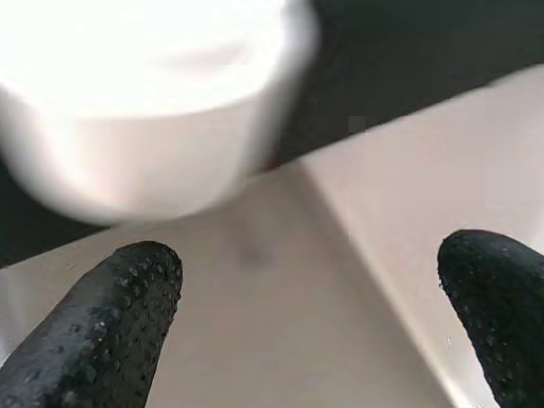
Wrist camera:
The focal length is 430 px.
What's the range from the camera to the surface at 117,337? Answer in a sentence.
The distance between the lens and the surface at 117,337 is 6.6 cm.
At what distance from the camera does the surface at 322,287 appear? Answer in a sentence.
From where the picture was taken, the surface at 322,287 is about 84.6 cm away.
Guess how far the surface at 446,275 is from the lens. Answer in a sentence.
Looking through the camera, the surface at 446,275 is about 9.7 cm away.
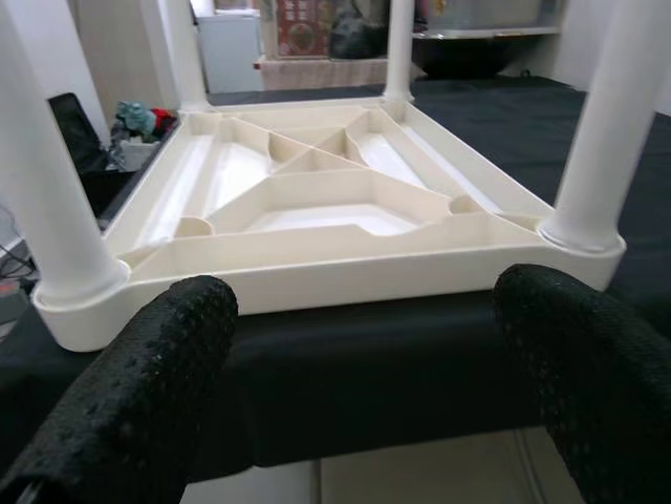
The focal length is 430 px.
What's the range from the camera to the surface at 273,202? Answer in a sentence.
The distance between the lens and the surface at 273,202 is 39.2 cm.
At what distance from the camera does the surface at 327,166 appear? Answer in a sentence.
From where the picture was taken, the surface at 327,166 is about 45.7 cm away.
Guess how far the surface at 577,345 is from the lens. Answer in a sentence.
Looking through the camera, the surface at 577,345 is about 7.4 cm away.
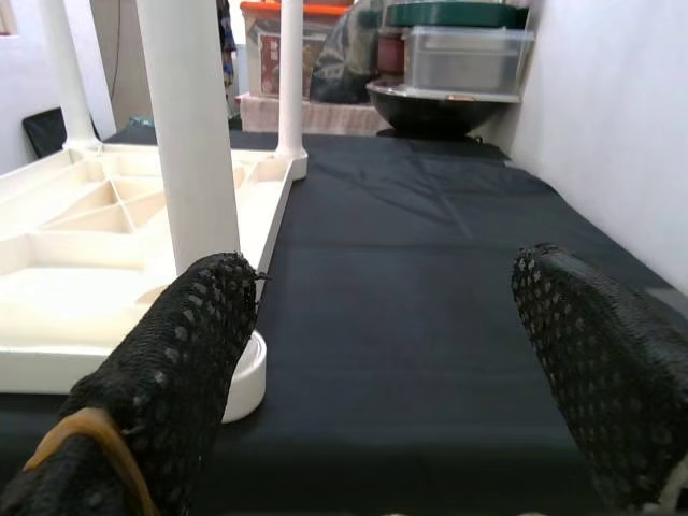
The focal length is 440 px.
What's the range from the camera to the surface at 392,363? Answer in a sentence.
The distance between the lens and the surface at 392,363 is 32.3 cm.
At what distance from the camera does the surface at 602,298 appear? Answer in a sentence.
From where the picture was taken, the surface at 602,298 is about 7.1 cm away.
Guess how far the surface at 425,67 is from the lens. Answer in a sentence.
Looking through the camera, the surface at 425,67 is about 98.4 cm away.
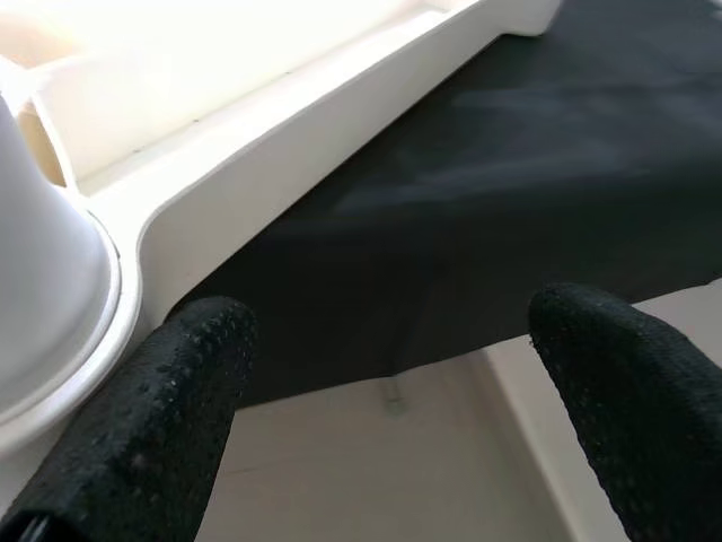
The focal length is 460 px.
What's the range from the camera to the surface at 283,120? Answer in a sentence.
The distance between the lens and the surface at 283,120 is 14.8 cm.
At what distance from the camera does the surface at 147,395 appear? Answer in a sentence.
From where the picture was taken, the surface at 147,395 is about 6.1 cm away.
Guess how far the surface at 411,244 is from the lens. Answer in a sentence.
Looking through the camera, the surface at 411,244 is about 20.8 cm away.
